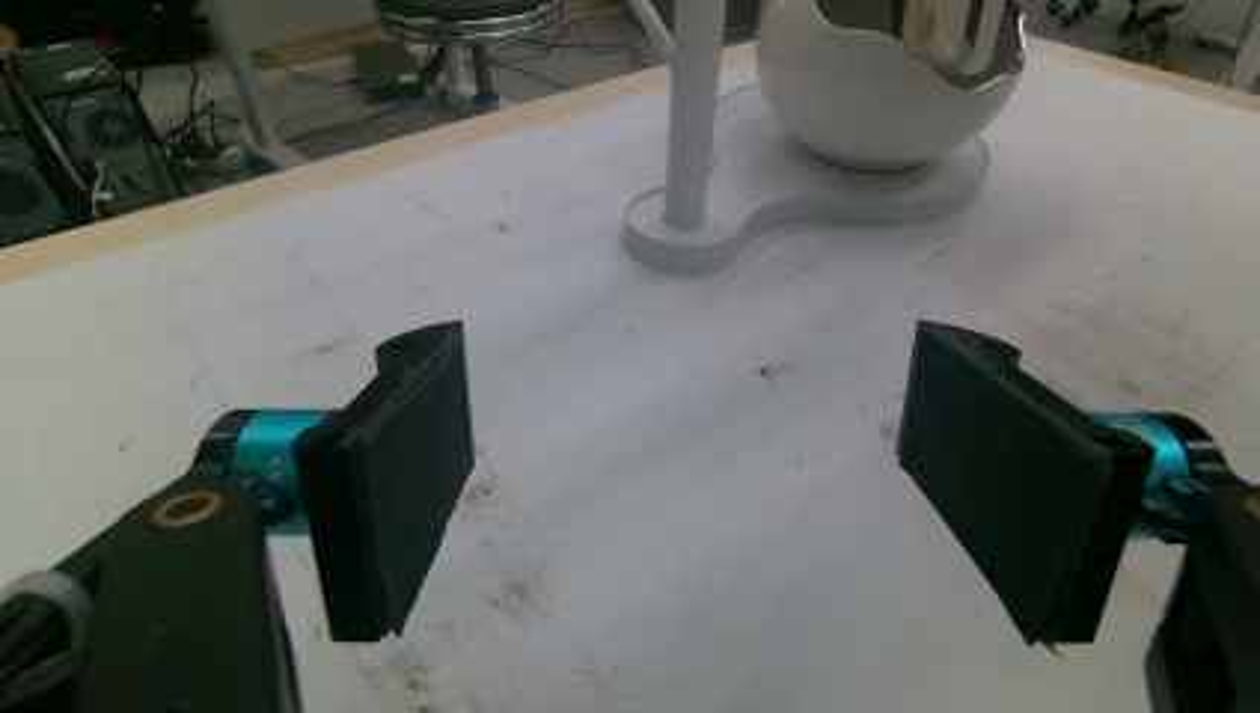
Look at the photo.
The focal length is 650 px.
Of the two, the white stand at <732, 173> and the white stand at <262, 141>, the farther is the white stand at <262, 141>.
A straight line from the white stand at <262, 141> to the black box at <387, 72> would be 563 millimeters long.
